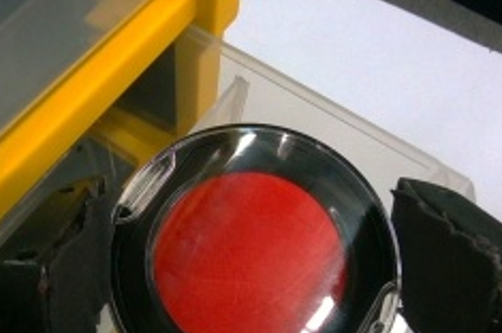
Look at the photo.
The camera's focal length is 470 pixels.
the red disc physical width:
3 cm
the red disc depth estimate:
9 cm
